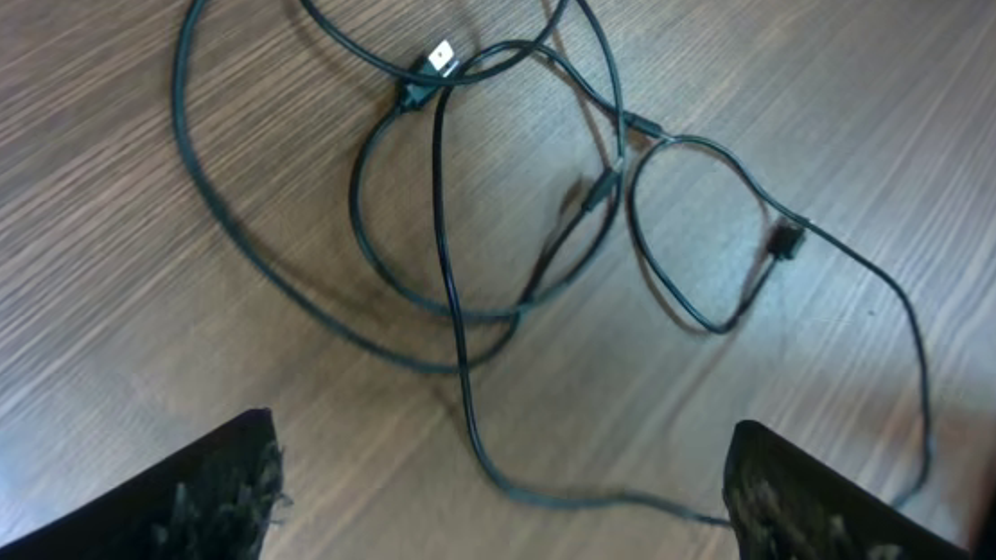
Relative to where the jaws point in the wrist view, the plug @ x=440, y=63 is three centimetres up.
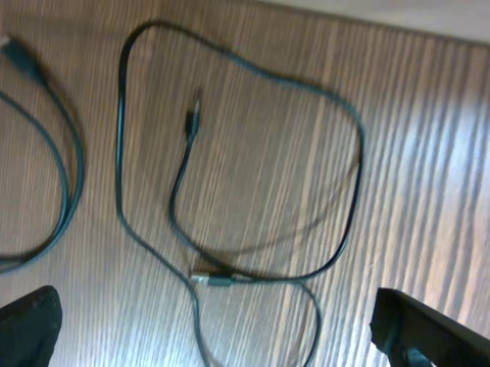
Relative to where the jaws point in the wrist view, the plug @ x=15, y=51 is six centimetres up.
